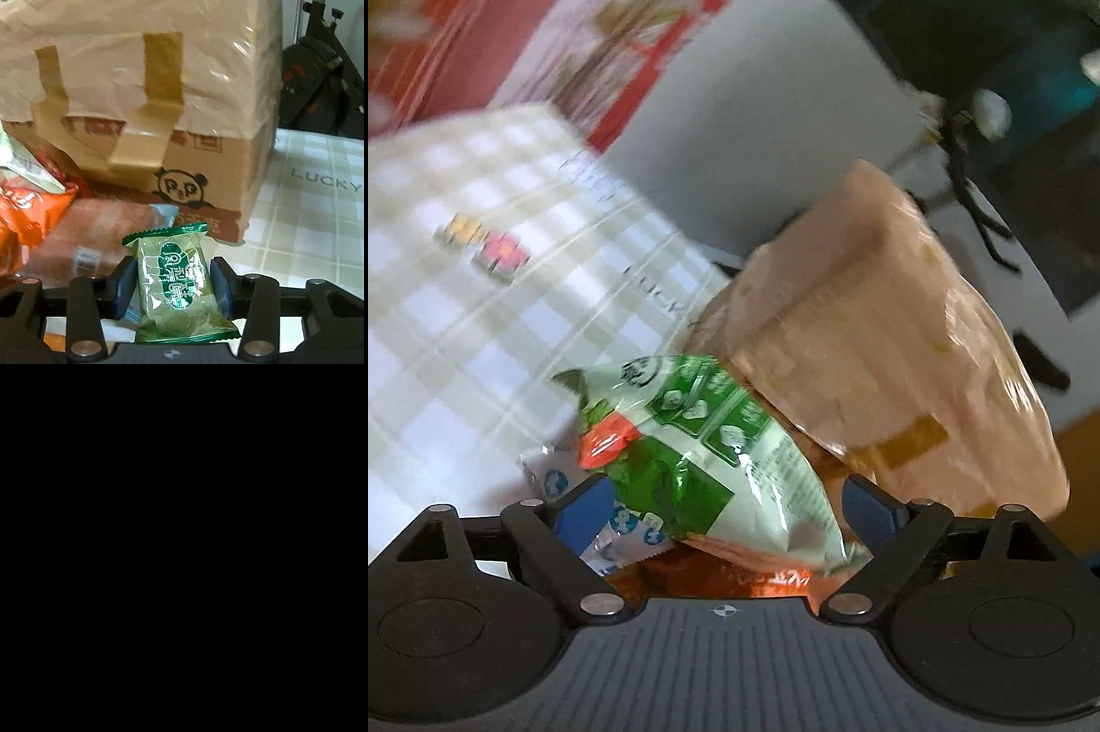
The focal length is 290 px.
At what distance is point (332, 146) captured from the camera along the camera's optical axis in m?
0.394

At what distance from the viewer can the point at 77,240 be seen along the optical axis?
196mm

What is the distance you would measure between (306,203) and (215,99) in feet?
0.536

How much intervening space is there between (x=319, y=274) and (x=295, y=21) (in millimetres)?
1615

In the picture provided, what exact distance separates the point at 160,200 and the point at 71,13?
16.9 cm

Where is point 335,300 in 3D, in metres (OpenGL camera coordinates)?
(0.046, -0.035, -0.075)

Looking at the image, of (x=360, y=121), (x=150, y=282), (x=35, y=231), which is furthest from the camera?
(x=360, y=121)

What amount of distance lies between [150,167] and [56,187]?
135 mm

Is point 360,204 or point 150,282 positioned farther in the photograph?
point 360,204

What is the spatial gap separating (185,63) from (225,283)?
0.136 meters

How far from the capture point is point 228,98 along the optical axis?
178mm

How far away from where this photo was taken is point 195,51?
0.170m

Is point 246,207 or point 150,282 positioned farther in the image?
point 246,207

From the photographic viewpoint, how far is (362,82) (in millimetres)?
938

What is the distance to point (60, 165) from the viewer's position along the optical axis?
28.0 centimetres

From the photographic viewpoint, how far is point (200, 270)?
113mm

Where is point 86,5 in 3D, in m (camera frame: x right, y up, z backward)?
(-0.067, 0.127, -0.176)

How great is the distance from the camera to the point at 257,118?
0.192 metres

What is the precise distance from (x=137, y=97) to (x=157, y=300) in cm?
14.7

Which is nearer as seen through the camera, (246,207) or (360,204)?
(246,207)

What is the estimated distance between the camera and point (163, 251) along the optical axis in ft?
0.388

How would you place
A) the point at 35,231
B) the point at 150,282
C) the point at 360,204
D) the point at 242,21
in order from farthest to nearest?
the point at 360,204, the point at 35,231, the point at 242,21, the point at 150,282

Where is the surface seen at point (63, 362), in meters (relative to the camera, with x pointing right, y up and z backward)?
(-0.025, -0.038, -0.050)
